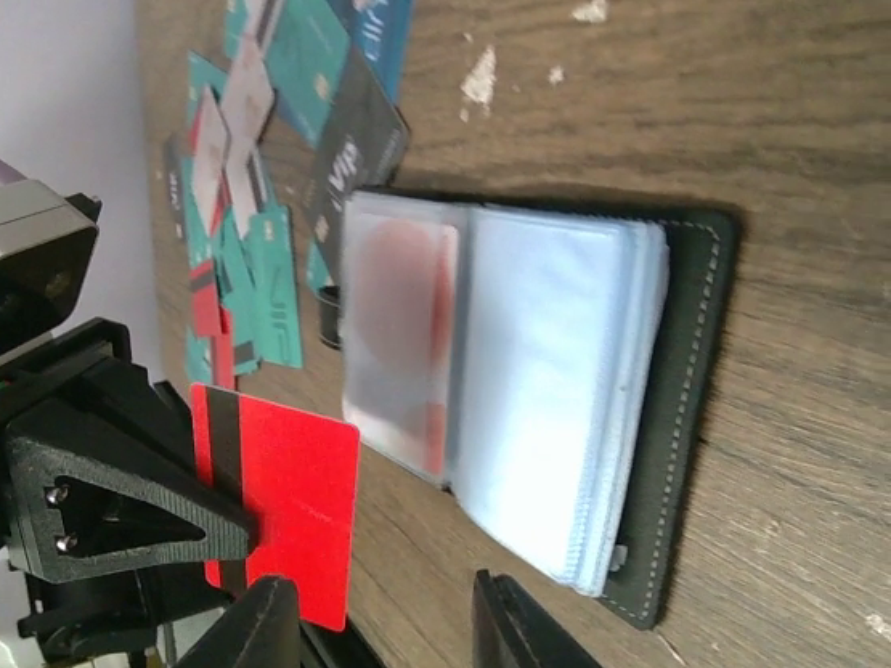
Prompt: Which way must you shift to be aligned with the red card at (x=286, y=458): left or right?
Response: left

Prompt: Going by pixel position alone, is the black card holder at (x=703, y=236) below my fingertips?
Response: no

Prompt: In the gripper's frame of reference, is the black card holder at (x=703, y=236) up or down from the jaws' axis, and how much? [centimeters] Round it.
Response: up 4

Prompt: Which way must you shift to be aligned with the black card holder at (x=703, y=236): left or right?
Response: right

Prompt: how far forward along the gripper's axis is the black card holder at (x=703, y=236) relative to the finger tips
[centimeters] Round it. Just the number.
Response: 6

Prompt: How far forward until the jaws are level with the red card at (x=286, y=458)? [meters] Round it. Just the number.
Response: 0.09

